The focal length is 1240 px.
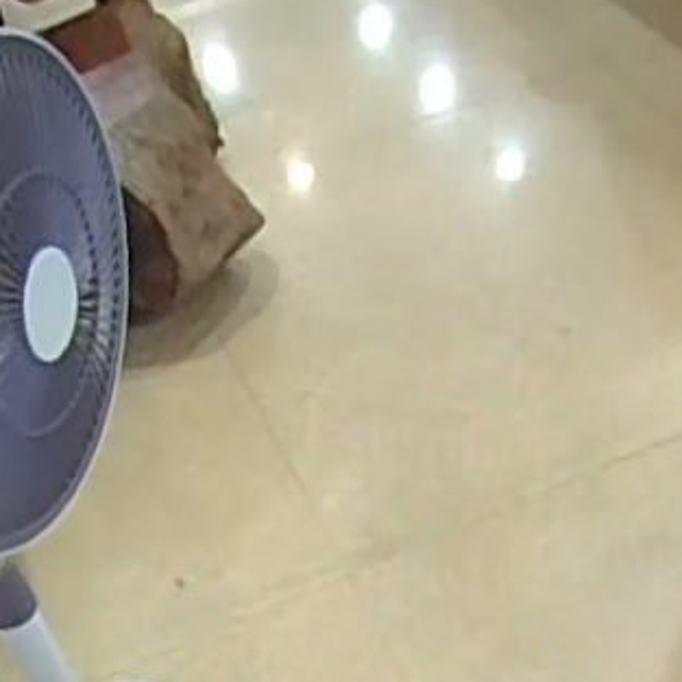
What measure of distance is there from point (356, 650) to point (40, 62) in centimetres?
81.4

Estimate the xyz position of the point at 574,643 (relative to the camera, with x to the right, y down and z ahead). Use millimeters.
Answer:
(249, 323, 1280)

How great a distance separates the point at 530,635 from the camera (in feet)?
4.266

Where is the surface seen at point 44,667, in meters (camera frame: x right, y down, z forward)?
(-0.248, 0.275, 1.035)

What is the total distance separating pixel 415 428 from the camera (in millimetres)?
1542

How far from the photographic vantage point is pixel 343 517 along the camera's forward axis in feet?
4.758

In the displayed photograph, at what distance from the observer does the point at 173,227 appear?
1.532 meters

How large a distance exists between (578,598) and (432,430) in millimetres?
306

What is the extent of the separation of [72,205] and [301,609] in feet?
2.513

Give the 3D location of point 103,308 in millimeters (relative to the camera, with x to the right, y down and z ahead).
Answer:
(-142, -18, 767)

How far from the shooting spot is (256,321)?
5.620 ft

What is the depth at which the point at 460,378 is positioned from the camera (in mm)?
1592

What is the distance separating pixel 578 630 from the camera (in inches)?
50.88

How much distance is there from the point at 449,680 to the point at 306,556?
239mm

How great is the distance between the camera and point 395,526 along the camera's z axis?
1.445 meters

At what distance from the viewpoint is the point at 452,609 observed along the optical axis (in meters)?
1.344

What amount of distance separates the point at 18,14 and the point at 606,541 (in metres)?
1.010
